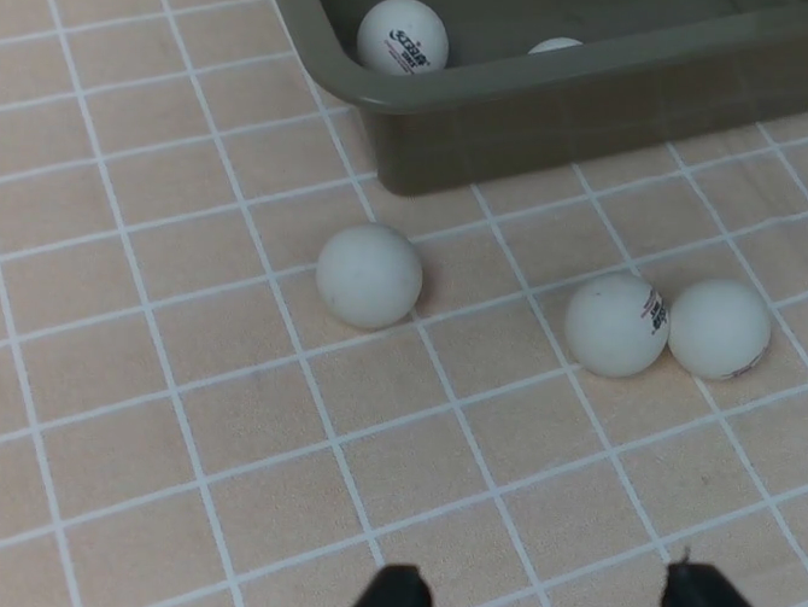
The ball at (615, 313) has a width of 1.5 inches.
